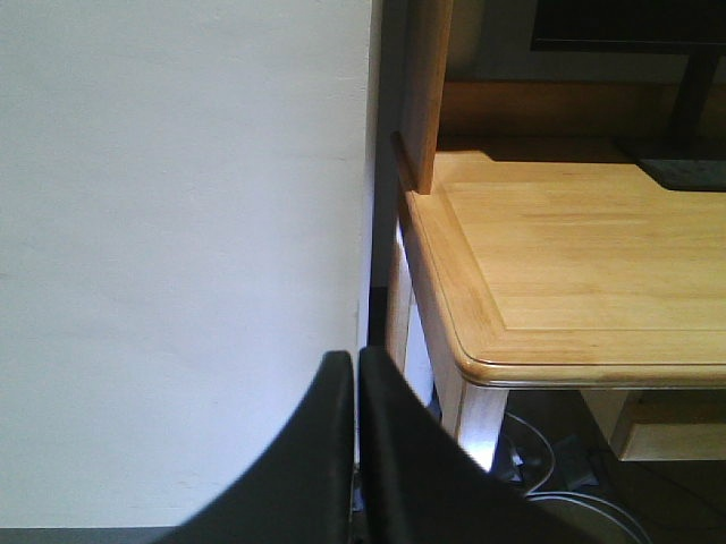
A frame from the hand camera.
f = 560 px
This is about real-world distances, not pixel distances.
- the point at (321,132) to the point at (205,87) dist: 0.129 meters
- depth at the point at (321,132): 0.620 meters
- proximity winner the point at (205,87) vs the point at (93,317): the point at (205,87)
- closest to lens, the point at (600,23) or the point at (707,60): the point at (600,23)
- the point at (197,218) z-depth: 0.677 meters
